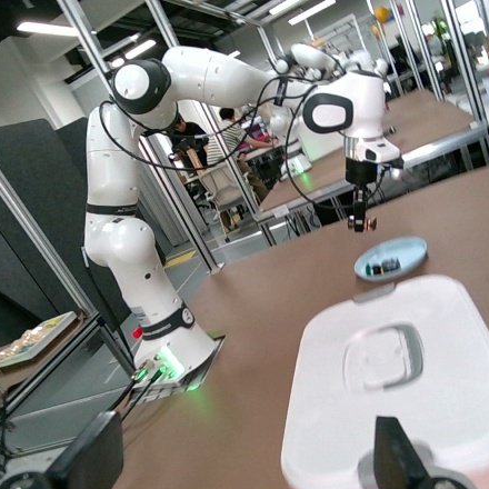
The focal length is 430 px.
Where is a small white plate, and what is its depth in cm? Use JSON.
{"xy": [405, 249], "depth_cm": 105.8}
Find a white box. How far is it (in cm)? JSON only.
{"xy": [409, 355], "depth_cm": 48.1}
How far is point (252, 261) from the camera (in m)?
1.560
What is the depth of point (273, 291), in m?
1.233
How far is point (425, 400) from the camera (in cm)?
41.4
